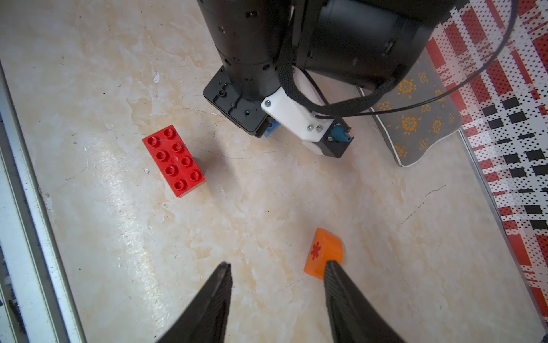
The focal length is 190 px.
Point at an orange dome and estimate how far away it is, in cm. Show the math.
Position in the image: (321, 252)
Edges: (310, 250), (342, 261)
Size in pixels = √((342 - 310)² + (261 - 250)²) = 34 px
Actual size ≈ 4.6 cm
Depth = focal length × actual size / size in pixels = 190 × 4.6 / 34 = 25.7 cm
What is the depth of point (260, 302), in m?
0.27
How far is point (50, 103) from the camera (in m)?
0.24
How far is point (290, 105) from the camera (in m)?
0.19
